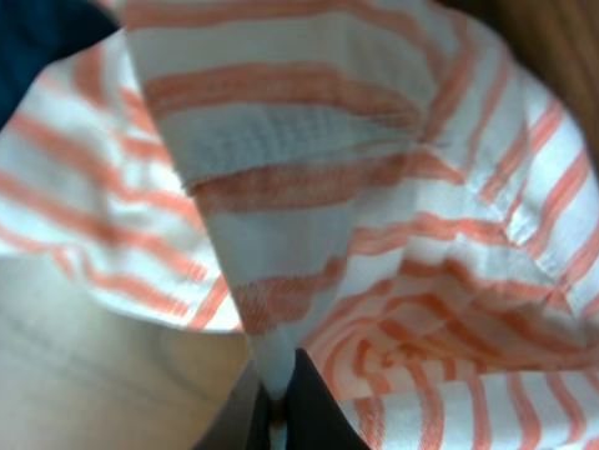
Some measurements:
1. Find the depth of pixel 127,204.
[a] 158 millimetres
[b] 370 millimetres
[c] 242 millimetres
a
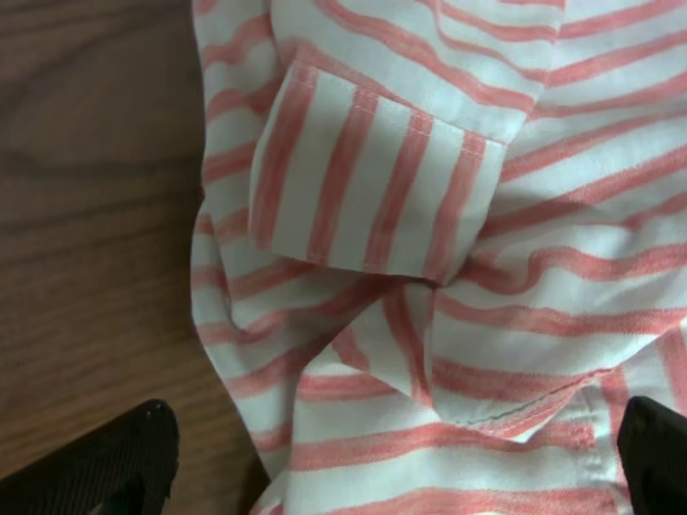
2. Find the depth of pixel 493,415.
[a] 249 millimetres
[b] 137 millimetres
b
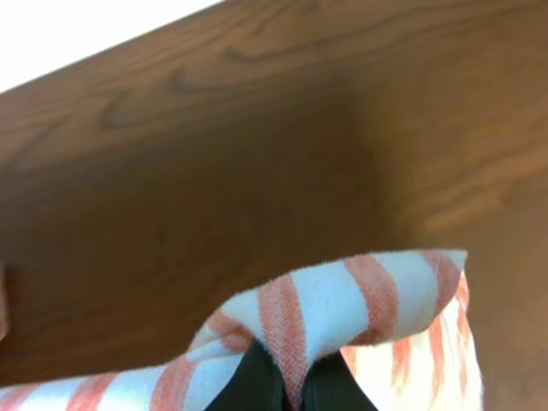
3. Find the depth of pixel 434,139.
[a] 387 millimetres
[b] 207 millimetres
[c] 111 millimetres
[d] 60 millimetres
a
